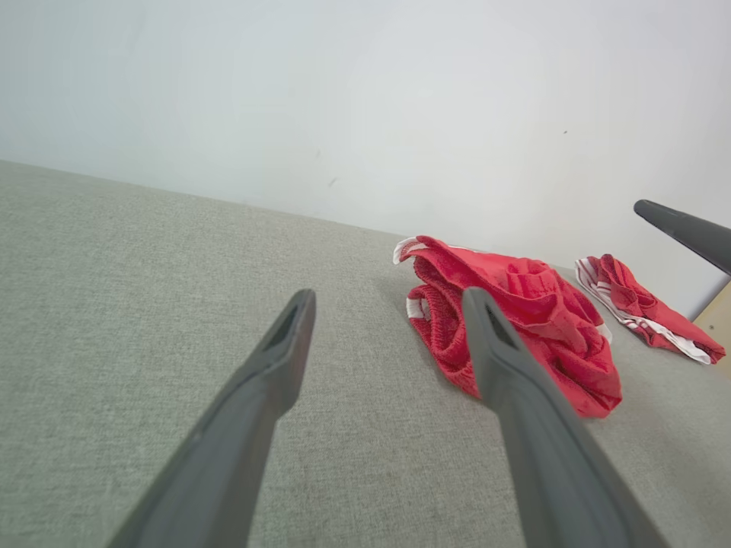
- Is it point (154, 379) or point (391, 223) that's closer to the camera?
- Point (154, 379)
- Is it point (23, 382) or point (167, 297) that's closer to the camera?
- Point (23, 382)
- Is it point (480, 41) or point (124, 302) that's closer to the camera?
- Point (124, 302)
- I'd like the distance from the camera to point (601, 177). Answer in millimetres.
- 665 mm
